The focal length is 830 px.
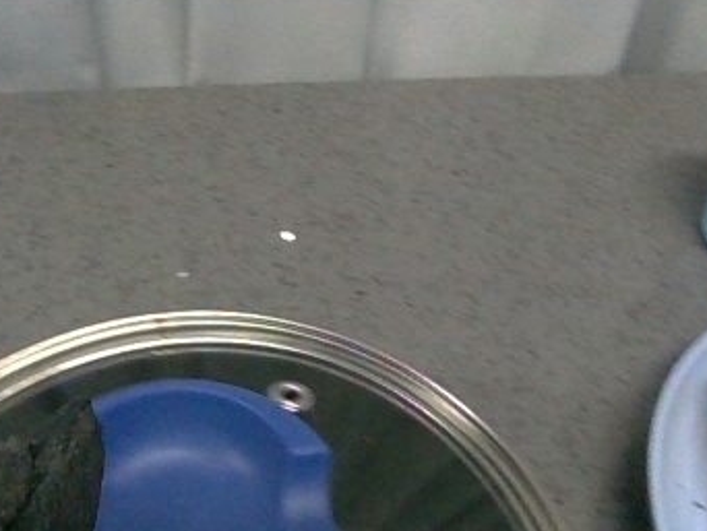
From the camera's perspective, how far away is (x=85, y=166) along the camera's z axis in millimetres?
399

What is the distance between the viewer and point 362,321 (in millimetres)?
347

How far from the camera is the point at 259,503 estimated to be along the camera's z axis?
13.9 cm

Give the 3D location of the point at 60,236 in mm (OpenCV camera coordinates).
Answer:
(-128, -13, 364)

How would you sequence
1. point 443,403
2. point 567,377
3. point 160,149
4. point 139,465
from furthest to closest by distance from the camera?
point 160,149, point 567,377, point 443,403, point 139,465

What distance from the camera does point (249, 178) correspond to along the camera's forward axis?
406 millimetres

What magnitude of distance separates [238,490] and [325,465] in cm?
1.5

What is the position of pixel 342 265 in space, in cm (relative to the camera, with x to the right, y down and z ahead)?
(-0.5, 0.0, 37.0)

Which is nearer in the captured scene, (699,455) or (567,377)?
(699,455)

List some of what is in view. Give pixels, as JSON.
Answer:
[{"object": "glass lid", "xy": [501, 484]}]

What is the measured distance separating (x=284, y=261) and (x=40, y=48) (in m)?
0.175

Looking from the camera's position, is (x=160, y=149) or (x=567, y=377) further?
(x=160, y=149)

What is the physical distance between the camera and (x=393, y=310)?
35.3 centimetres

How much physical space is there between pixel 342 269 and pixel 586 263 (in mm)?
117

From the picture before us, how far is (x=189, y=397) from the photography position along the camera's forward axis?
0.145 meters

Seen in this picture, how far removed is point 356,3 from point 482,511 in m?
0.313

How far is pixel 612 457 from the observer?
31.2 cm

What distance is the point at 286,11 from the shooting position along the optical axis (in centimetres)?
43.2
